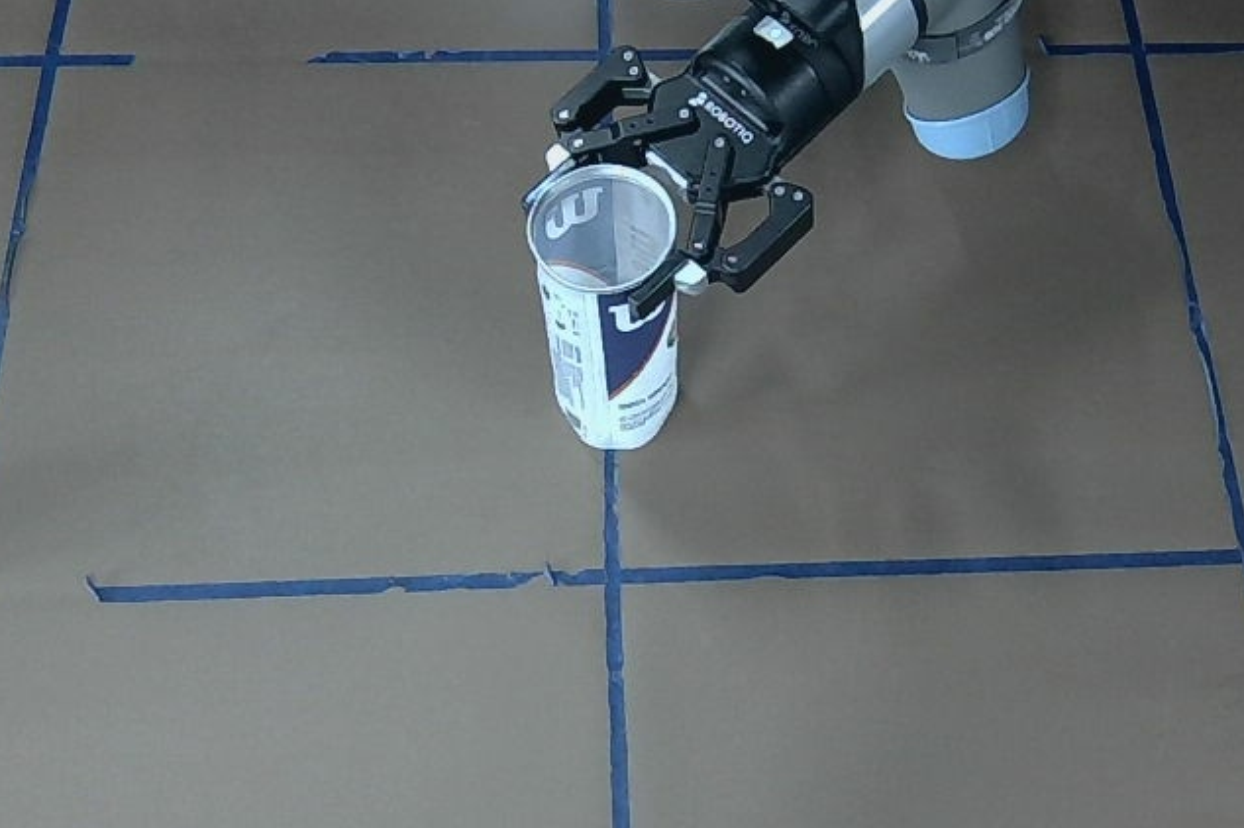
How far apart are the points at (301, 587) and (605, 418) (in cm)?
21.1
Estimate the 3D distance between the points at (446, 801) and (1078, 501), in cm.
43.1
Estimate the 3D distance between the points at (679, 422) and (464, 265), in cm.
18.5
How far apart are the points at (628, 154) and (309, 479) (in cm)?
30.6
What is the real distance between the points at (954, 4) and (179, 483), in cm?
54.6
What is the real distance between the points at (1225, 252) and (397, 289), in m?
0.577
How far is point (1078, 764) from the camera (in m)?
0.800
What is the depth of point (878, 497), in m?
0.860
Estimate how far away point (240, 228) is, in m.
0.920
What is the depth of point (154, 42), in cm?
97.9
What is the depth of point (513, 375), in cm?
88.6
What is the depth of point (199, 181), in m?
0.932
